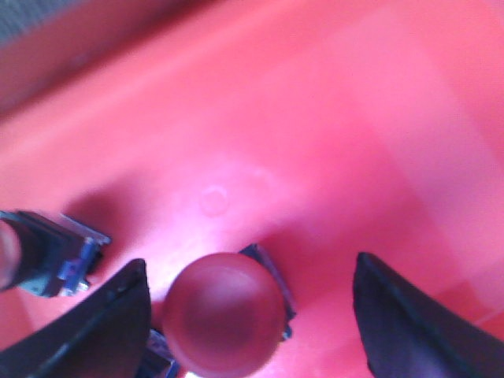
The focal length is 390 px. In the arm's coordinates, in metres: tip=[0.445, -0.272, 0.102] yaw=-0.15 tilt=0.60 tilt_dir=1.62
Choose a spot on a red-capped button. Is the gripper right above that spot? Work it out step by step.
Red-capped button: at (224, 313)
Going straight down, the gripper lands at: (259, 286)
Offset right in the picture ≈ -0.011 m
Offset up in the picture ≈ -0.008 m
Picture right, in the arm's axes = (cos(yaw), sin(yaw)) = (cos(-0.15), sin(-0.15)) = (0.989, -0.149)
Picture up, in the arm's axes = (-sin(yaw), cos(yaw)) = (0.149, 0.989)
Move = offset right * picture right + offset up * picture up = -0.011 * (0.989, -0.149) + (-0.008) * (0.149, 0.989) = (-0.012, -0.006) m
Goal = tip + move = (0.445, -0.272) + (-0.012, -0.006) = (0.433, -0.278) m
Distance to move = sqrt((-0.012)^2 + (-0.006)^2) = 0.013 m
Lined up (within 0.02 m)? 0.013 < 0.02, so yes
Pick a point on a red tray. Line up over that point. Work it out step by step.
Red tray: at (331, 119)
Going straight down, the gripper lands at: (259, 286)
Offset right in the picture ≈ 0.029 m
Offset up in the picture ≈ 0.079 m
Picture right, in the arm's axes = (cos(yaw), sin(yaw)) = (cos(-0.15), sin(-0.15)) = (0.989, -0.149)
Picture up, in the arm's axes = (-sin(yaw), cos(yaw)) = (0.149, 0.989)
Move = offset right * picture right + offset up * picture up = 0.029 * (0.989, -0.149) + 0.079 * (0.149, 0.989) = (0.040, 0.074) m
Goal = tip + move = (0.445, -0.272) + (0.040, 0.074) = (0.485, -0.198) m
Distance to move = sqrt(0.040^2 + 0.074^2) = 0.084 m
Lined up before the move (within 0.02 m)? 0.084 >= 0.02, so no
